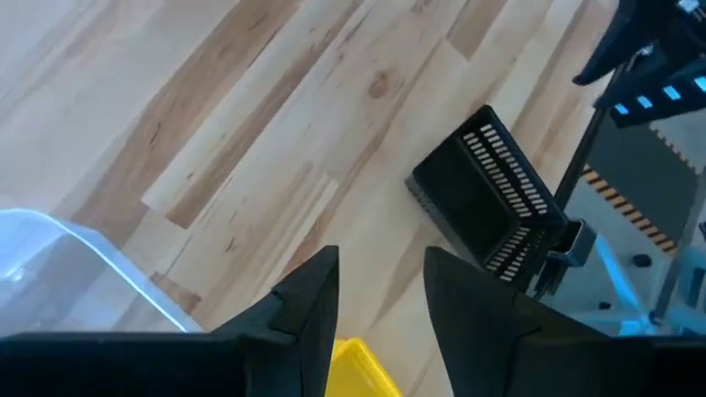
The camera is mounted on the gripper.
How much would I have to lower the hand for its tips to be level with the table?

237 mm

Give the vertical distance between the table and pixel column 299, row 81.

0 mm

